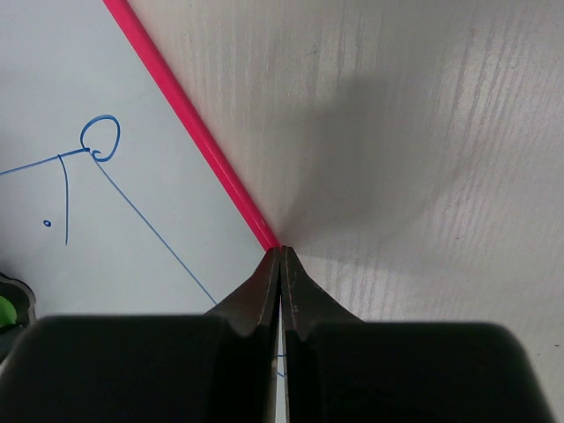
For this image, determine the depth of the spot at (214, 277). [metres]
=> 0.174 m
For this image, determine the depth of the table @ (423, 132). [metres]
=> 0.116 m
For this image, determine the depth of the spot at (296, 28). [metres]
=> 0.115 m
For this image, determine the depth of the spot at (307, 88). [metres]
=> 0.122 m
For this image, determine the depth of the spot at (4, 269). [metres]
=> 0.233 m
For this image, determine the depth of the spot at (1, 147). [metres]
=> 0.185 m
